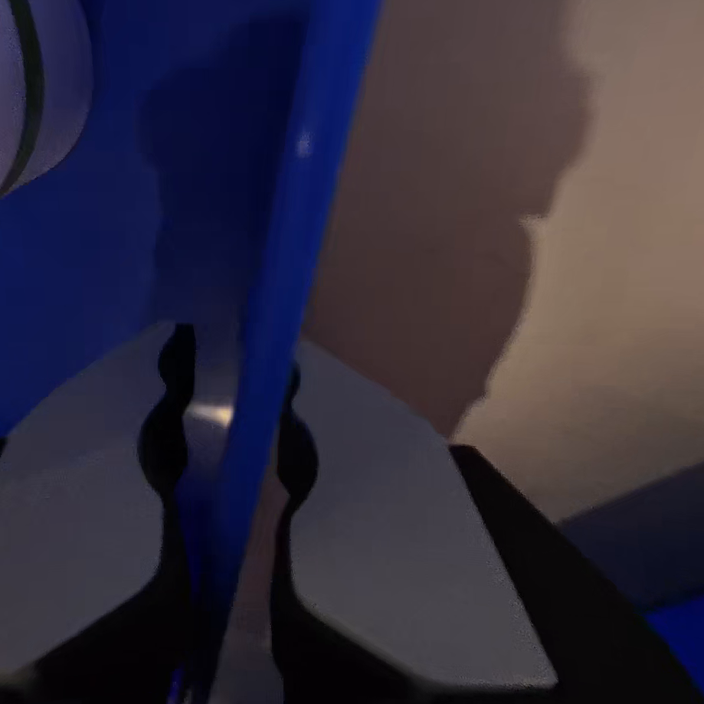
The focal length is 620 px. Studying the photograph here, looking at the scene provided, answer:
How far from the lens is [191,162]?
15.3 centimetres

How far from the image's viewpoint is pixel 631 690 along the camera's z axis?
0.221ft

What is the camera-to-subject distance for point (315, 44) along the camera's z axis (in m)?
0.080

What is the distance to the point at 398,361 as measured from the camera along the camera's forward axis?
0.175 m

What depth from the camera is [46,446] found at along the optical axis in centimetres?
8.4

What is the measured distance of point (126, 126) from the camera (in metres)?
0.151

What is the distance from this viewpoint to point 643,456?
0.592 ft

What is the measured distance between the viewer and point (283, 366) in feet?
0.267

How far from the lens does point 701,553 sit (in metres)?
0.191
